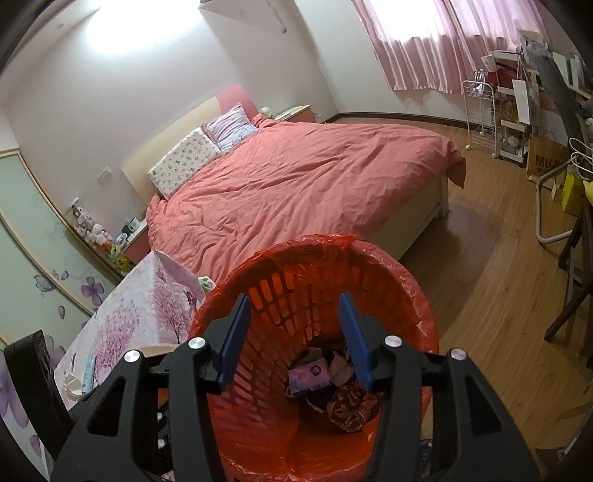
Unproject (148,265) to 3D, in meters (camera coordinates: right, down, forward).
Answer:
(-0.310, 0.049, 0.400)

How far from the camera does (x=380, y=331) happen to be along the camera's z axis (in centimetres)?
8.3

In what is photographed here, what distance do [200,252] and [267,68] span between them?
2194 millimetres

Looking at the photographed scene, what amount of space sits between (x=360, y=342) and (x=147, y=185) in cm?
223.4

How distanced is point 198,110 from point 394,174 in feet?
6.31

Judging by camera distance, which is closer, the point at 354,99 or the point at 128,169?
the point at 128,169

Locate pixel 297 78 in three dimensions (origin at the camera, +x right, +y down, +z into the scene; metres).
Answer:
(-0.006, -1.872, 2.123)

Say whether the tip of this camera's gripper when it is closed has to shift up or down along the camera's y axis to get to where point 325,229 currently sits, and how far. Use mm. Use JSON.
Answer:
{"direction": "up", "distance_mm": 71}

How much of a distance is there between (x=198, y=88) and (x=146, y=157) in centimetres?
81.8

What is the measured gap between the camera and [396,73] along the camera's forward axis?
4.992 feet

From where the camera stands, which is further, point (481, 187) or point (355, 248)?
point (481, 187)

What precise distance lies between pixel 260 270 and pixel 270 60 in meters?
2.56

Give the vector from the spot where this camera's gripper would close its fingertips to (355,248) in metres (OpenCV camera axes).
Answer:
(0.054, -0.030, 0.086)

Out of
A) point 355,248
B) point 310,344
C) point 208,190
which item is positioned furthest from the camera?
point 208,190

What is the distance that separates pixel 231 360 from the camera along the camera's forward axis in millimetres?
75

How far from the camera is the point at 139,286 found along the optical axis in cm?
35.9

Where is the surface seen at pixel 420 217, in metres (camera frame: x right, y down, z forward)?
(0.505, -0.103, 0.852)

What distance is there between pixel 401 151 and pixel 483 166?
0.91 metres

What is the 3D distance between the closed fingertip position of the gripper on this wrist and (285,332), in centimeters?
22.7

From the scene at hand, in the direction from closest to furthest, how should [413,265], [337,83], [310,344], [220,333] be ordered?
1. [220,333]
2. [310,344]
3. [413,265]
4. [337,83]

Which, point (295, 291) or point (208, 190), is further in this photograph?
point (208, 190)

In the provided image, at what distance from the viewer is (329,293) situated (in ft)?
0.96

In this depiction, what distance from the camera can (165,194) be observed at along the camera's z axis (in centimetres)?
166.3

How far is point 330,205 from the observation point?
2.218 feet

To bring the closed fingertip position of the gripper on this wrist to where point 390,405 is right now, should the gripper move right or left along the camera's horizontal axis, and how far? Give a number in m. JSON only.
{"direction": "right", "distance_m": 0.024}

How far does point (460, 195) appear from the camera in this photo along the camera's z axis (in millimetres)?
1013

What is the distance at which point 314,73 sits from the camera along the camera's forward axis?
2.19 metres
